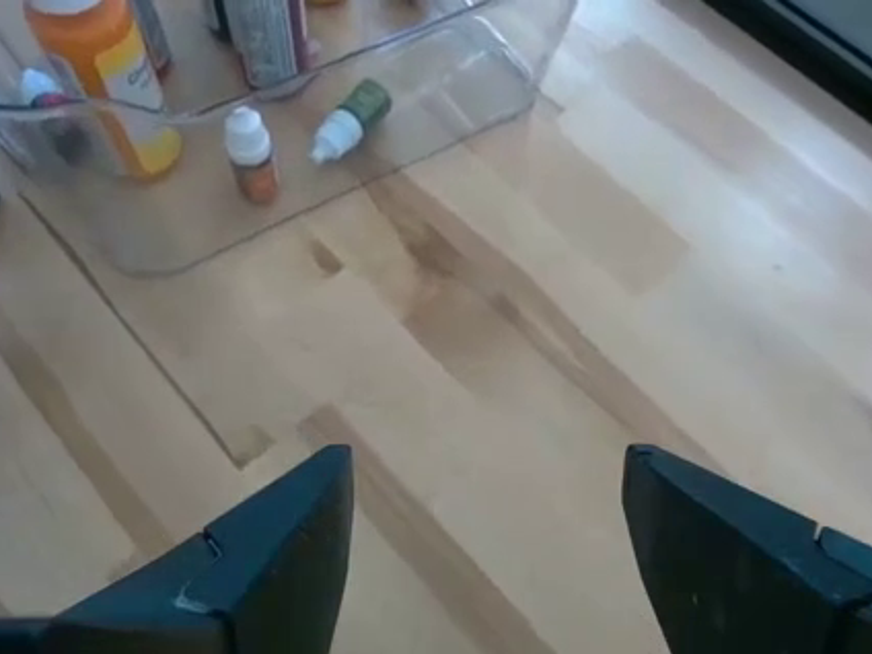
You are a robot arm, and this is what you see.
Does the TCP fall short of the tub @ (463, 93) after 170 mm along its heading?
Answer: Yes
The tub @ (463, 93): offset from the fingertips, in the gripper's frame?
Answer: Right 1 mm, up 67 mm and forward 269 mm
